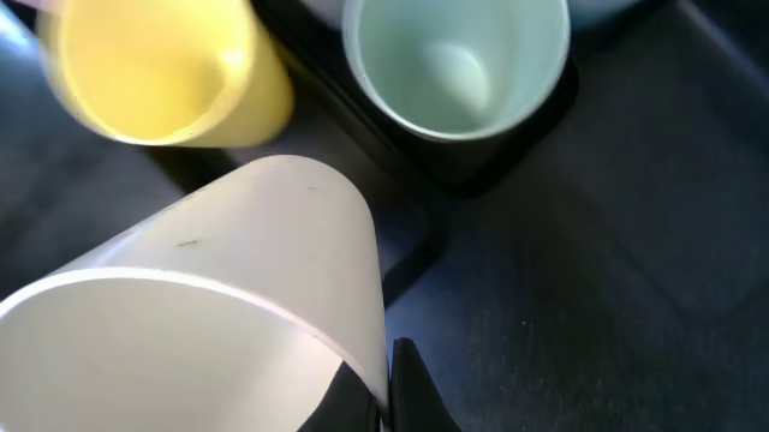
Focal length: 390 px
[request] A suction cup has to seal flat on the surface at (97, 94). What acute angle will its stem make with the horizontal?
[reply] 25°
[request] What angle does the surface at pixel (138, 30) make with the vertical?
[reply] 11°
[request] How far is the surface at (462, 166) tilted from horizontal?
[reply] 1°
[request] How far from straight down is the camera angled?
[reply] 5°
